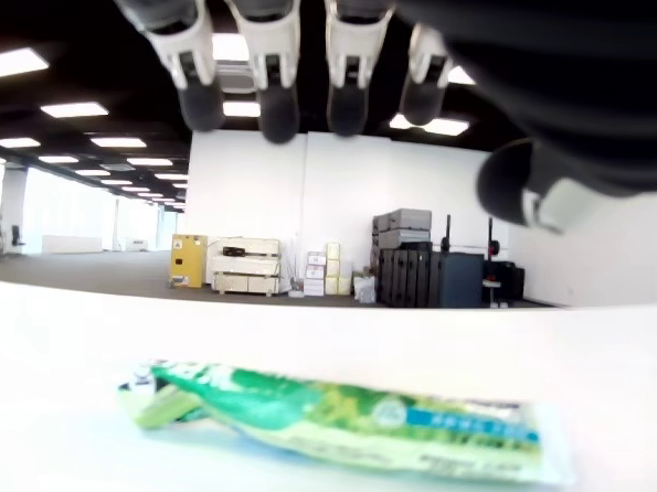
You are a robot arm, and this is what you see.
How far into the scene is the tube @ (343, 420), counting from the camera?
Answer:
Around 125 mm
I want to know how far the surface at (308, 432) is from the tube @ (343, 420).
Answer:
Around 11 mm
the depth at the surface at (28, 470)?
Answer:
Around 95 mm
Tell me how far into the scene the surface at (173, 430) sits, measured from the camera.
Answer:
Around 131 mm
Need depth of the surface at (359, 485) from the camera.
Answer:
Around 115 mm
